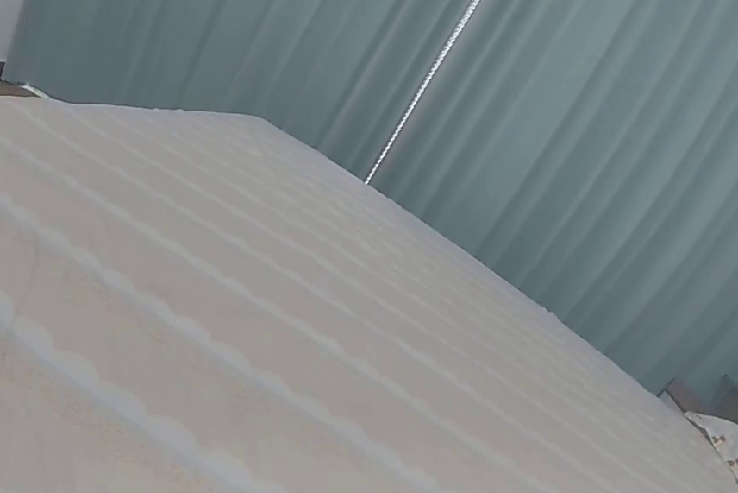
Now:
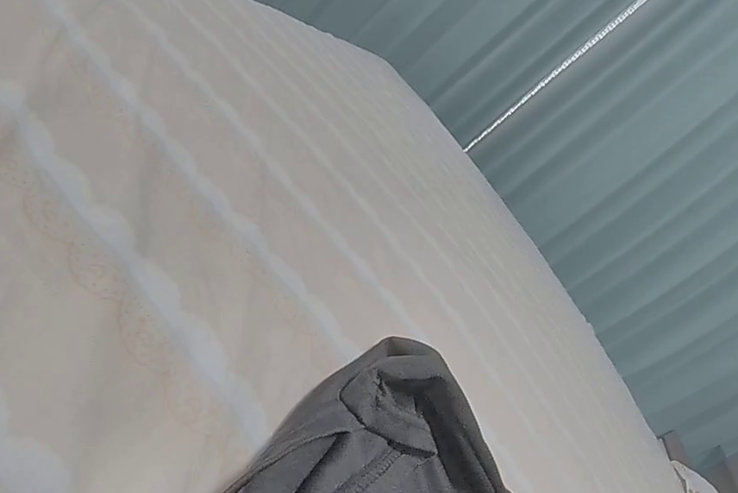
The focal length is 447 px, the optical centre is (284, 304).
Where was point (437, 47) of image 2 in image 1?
[312, 81]
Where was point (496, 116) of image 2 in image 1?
[390, 131]
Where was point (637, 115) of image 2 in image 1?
[531, 81]
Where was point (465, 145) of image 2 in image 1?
[369, 174]
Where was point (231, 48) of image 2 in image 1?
[0, 173]
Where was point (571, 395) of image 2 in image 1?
[548, 425]
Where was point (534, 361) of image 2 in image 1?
[487, 413]
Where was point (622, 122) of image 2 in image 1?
[519, 93]
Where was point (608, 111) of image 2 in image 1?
[501, 88]
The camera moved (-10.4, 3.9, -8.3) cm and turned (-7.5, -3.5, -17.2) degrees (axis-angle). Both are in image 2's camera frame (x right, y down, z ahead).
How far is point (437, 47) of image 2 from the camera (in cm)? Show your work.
Same point in image 1: (312, 81)
Lens distortion: too large to triangulate
Depth ≈ 128.4 cm
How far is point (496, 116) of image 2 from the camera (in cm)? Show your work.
Same point in image 1: (390, 131)
Lens distortion: too large to triangulate
Depth ≈ 126.9 cm
